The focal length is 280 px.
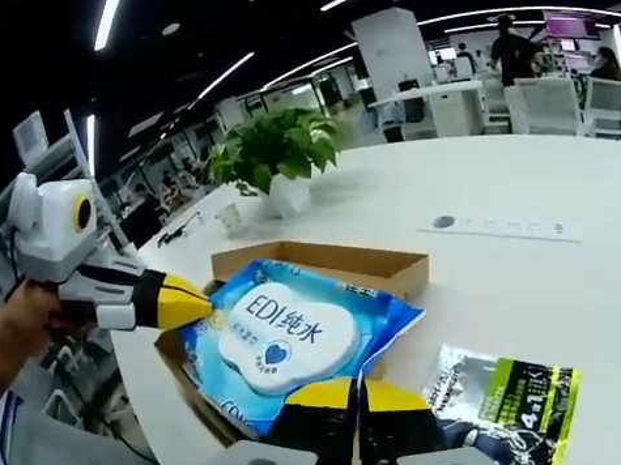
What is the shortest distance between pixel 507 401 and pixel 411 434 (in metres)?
0.21

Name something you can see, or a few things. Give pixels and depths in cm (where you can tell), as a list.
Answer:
- box (343, 264): 43.2 cm
- table (605, 280)
- pack (284, 338): 16.2 cm

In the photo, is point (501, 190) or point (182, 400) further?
point (501, 190)

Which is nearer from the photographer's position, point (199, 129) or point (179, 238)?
point (179, 238)

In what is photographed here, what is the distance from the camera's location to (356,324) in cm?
15.1

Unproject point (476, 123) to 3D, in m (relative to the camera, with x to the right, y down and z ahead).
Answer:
(1.844, -1.305, 2.583)

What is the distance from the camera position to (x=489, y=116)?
228.9cm

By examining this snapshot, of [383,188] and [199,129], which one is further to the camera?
[199,129]

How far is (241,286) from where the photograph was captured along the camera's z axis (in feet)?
0.75

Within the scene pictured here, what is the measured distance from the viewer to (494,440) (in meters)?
0.15

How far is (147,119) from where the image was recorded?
4.89 m

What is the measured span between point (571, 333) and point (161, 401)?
0.59 m

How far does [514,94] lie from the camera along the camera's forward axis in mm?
1752

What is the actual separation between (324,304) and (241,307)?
74 millimetres

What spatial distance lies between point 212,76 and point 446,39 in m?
5.03

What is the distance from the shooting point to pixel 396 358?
277mm

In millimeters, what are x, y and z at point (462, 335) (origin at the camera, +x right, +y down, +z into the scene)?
(167, 115, 261)

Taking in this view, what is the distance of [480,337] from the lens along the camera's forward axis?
0.804 ft
